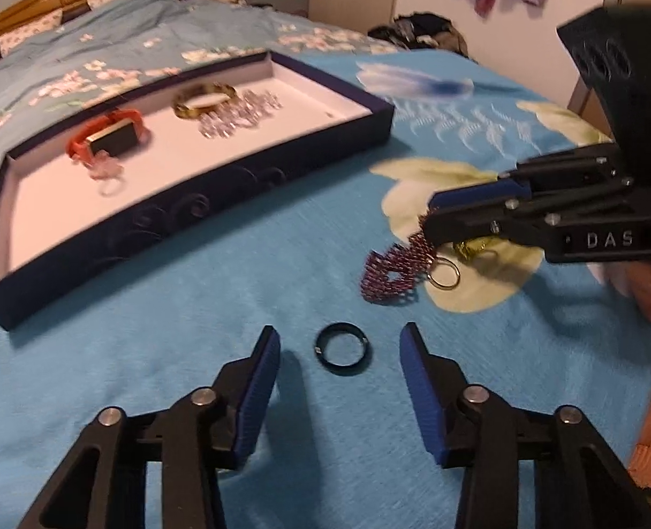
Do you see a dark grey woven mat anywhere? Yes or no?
No.

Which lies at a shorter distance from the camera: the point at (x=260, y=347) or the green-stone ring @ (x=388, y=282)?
Not in frame.

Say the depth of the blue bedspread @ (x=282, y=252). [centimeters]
16.6 cm.

